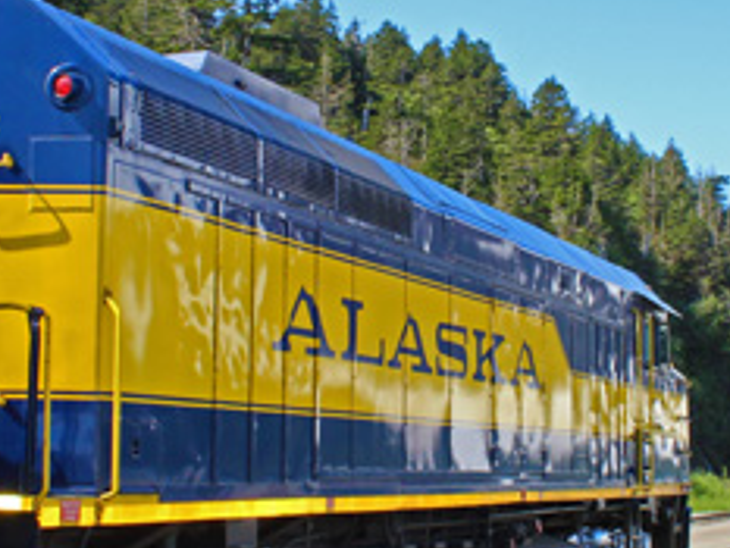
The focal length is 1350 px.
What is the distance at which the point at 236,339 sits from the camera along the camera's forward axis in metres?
8.20

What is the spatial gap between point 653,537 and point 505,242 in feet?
20.2

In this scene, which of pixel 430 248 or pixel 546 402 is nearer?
pixel 430 248

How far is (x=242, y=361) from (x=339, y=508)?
4.97 feet

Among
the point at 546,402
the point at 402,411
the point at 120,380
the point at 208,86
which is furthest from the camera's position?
the point at 546,402

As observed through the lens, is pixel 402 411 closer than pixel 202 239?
No

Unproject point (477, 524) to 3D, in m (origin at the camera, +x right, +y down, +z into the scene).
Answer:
(1.01, 2.24, 11.92)

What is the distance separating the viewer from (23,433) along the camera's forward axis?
674 centimetres

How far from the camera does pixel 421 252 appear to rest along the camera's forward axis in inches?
429

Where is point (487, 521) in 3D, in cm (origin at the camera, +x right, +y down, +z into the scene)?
(110, 223, 1202)

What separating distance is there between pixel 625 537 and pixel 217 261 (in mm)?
9413

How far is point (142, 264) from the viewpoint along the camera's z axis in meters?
7.32

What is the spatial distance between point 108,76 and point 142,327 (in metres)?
1.34

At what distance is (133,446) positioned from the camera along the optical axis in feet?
23.4

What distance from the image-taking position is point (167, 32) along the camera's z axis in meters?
70.7

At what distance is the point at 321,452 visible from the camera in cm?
909

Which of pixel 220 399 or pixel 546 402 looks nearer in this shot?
pixel 220 399

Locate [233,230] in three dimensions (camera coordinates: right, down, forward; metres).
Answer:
(-0.80, -0.26, 8.25)

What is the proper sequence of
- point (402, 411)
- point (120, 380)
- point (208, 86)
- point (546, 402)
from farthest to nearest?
point (546, 402)
point (402, 411)
point (208, 86)
point (120, 380)

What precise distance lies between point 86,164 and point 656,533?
12072 mm

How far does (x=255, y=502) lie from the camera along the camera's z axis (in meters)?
8.19

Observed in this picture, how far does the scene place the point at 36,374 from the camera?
6.67 metres

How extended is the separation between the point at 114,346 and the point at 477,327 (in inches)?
212
